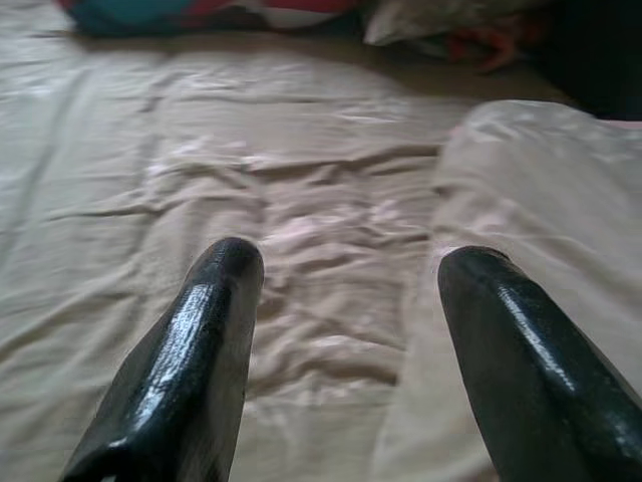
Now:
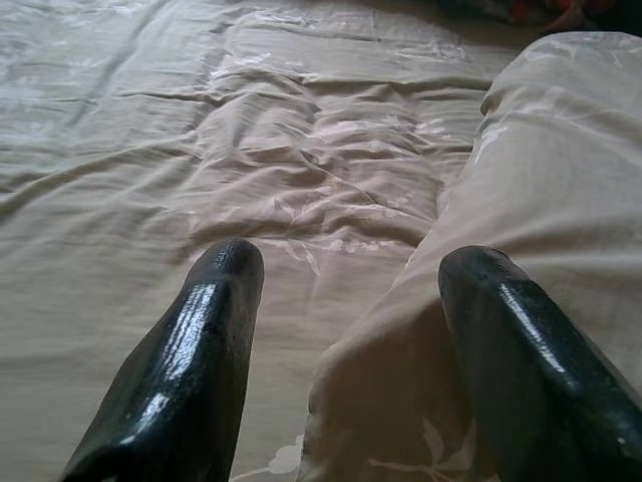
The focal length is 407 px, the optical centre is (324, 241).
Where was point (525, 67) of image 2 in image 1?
[471, 151]
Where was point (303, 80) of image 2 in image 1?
[248, 168]
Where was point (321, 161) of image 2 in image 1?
[278, 282]
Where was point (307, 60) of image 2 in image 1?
[249, 138]
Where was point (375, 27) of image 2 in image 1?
[316, 83]
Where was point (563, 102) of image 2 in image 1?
[515, 219]
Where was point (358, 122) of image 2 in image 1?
[311, 216]
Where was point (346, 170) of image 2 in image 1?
[304, 288]
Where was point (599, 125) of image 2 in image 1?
[551, 249]
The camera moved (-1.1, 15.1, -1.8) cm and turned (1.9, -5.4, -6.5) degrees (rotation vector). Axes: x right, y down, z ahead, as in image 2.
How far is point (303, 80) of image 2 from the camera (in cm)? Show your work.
In image 1: (248, 168)
Lens distortion: small
Corrected for the turn = (248, 168) rotated by (-1.9, 5.4, 6.5) degrees = (295, 177)
Disparity in y = 177 - 80 = 97 px
Pixels from centre = 177 - 241 = -64 px
Depth = (focal length · move down - pixels from centre · move ahead) / disparity = (407 · 15.1 - (-64) · (-1.8)) / 97 = (6145.7 - 115.2) / 97 = 6030.5 / 97 = 62.2 cm
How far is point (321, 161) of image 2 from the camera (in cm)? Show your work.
In image 1: (278, 282)
Lens distortion: small
Corrected for the turn = (278, 282) rotated by (-1.9, 5.4, 6.5) degrees = (311, 292)
Disparity in y = 292 - 161 = 131 px
Pixels from centre = 292 - 241 = 51 px
Depth = (focal length · move down - pixels from centre · move ahead) / disparity = (407 · 15.1 - 51 · (-1.8)) / 131 = (6145.7 - (-91.8)) / 131 = 6237.5 / 131 = 47.6 cm
